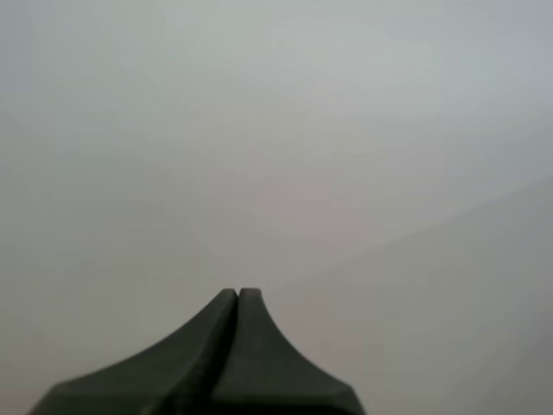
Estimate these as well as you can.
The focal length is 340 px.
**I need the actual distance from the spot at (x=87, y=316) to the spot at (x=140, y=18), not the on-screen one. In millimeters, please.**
322 millimeters

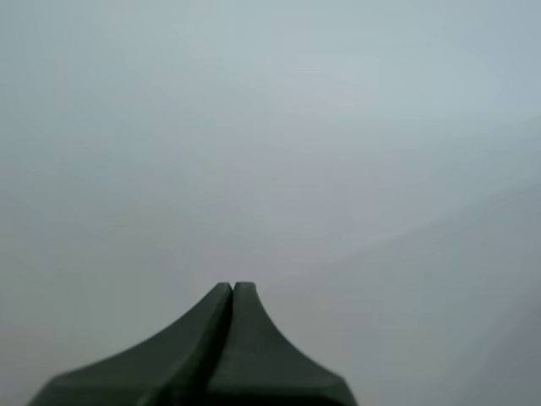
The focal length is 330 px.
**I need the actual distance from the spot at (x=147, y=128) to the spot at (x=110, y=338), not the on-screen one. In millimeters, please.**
241 millimeters

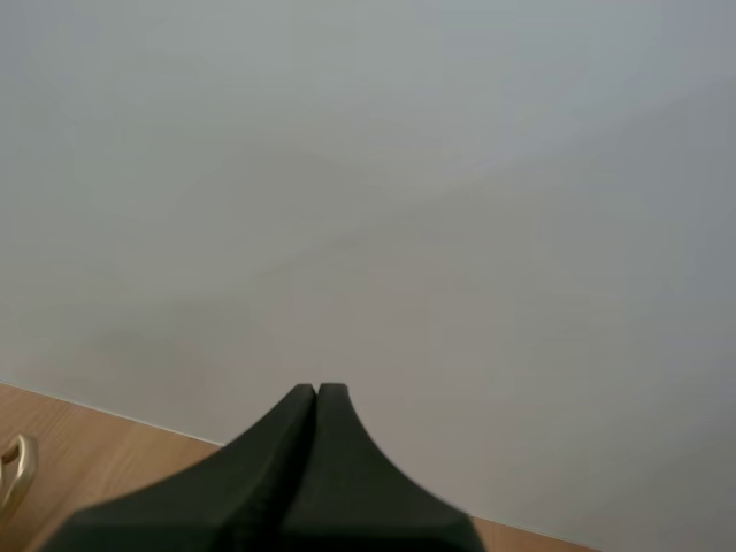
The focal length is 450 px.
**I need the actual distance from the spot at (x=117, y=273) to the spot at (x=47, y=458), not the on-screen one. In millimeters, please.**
197 millimeters

